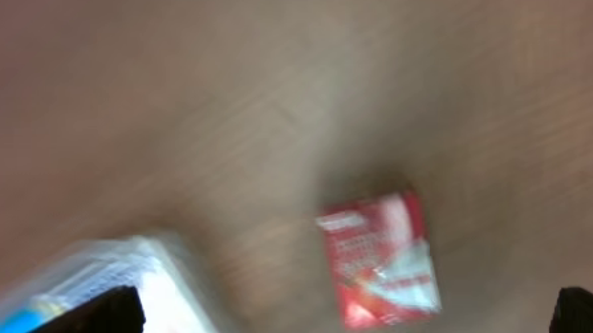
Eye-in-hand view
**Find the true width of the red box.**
7.1 cm

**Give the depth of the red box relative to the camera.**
31.4 cm

